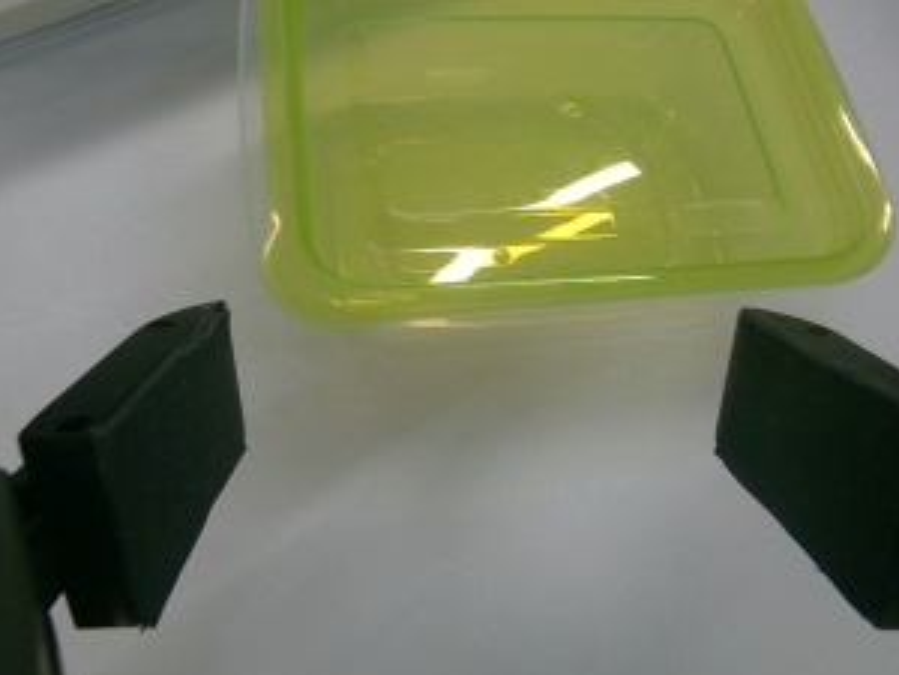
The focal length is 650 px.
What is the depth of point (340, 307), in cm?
13.2
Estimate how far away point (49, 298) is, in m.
0.176
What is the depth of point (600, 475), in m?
0.179
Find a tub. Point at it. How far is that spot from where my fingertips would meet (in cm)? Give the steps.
Where the fingertips would meet: at (496, 397), depth ≈ 11.2 cm
Tub: at (567, 148), depth ≈ 21.7 cm
Ahead = object depth - fingertip depth = 21.7 - 11.2 = 10.5 cm
Right of the fingertips ≈ 3.4 cm
Down from the fingertips ≈ -7.7 cm
Distance = √(ahead² + right² + down²) = √(10.5² + 3.4² + (-7.7)²) = 13.5 cm
